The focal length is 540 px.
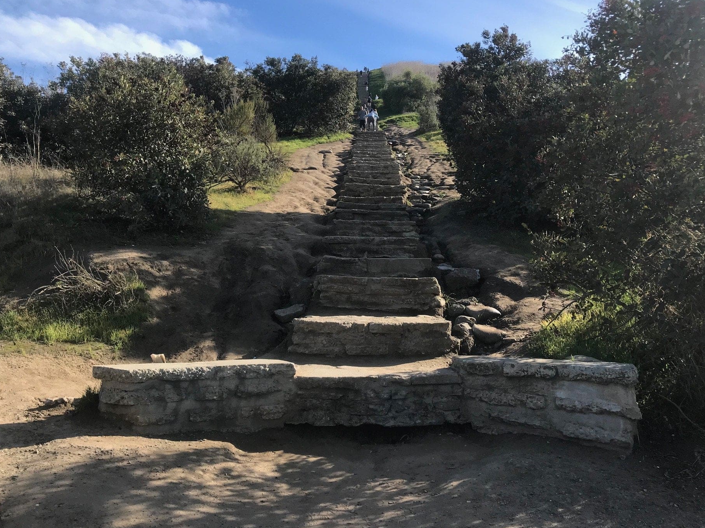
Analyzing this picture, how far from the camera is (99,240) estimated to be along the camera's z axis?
24.8 ft

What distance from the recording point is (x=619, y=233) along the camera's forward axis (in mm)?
4586

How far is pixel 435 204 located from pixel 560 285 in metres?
5.64

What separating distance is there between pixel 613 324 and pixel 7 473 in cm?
499

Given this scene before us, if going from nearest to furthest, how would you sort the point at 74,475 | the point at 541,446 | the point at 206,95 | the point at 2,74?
the point at 74,475 → the point at 541,446 → the point at 2,74 → the point at 206,95

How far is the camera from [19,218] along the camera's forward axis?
7784 mm

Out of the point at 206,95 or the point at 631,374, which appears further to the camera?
the point at 206,95

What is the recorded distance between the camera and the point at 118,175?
25.7ft

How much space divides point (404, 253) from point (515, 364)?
415cm

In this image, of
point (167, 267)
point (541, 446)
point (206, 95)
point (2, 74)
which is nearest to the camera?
point (541, 446)

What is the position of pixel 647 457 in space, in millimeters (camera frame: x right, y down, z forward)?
(2282, 1497, 4096)

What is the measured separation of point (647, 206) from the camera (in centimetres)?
444

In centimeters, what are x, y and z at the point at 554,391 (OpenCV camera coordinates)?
(167, 106, 440)

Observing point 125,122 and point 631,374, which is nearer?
point 631,374

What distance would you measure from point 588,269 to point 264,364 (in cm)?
318

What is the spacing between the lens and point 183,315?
6698 mm

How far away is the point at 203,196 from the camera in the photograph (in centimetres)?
836

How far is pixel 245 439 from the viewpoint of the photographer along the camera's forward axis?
4.70 metres

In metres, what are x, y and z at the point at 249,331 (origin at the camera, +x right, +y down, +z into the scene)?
(-1.27, 0.83, 6.63)

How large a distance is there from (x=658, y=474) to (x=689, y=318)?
122 cm

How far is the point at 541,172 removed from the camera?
8533 mm

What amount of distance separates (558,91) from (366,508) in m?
7.88

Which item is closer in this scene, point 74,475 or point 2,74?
point 74,475
